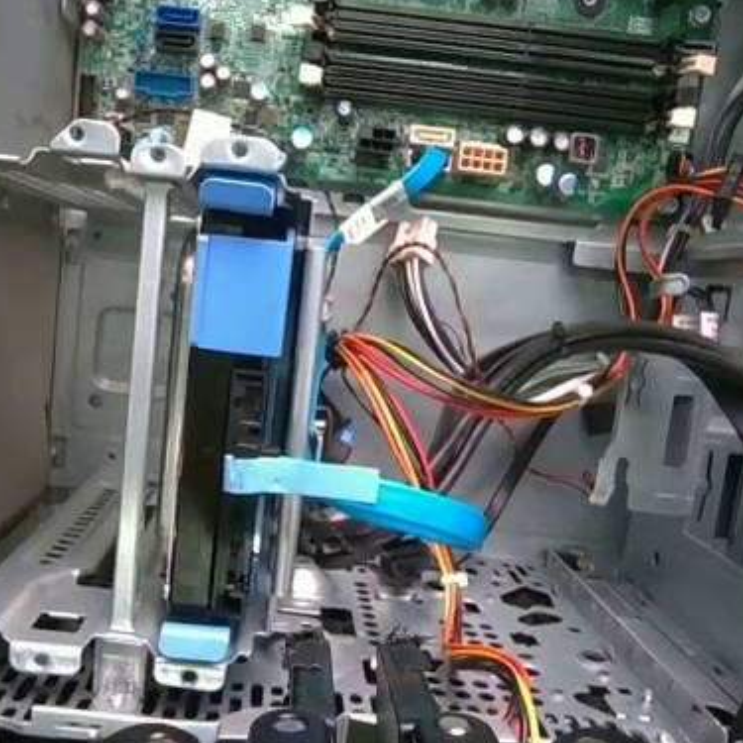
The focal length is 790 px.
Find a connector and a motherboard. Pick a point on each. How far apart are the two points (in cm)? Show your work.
Connector: pixel (480, 159), depth: about 30.5 cm
Motherboard: pixel (357, 32), depth: about 30.2 cm
Offset in the image plane: about 6.8 cm
Depth offset = 30.5 - 30.2 = 0.3 cm
Straight-line distance = sqrt(offset in the image plane^2 + depth offset^2) = sqrt(6.8^2 + 0.3^2) = 6.8 cm
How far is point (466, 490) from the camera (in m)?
0.342
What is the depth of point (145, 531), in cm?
19.6
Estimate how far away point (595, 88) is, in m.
0.306
